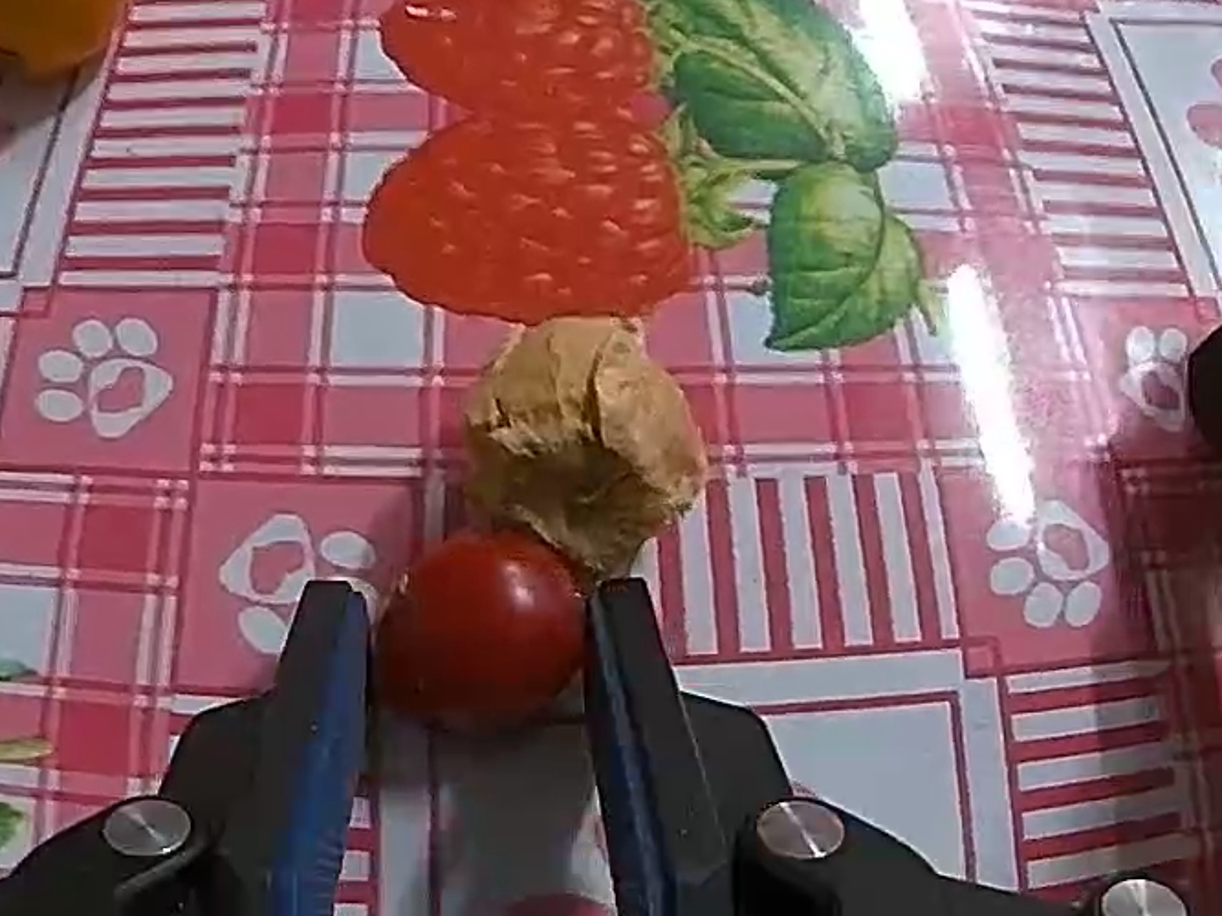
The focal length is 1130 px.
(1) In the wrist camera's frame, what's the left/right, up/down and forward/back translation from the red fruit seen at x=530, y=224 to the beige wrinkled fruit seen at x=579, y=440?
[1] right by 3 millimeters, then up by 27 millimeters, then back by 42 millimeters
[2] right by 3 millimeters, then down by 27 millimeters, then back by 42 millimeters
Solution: 2
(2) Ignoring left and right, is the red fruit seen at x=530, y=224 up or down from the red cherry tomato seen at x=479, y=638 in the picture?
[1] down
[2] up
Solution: 2
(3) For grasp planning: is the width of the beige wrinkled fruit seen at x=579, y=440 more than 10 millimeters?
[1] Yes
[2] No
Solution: 1
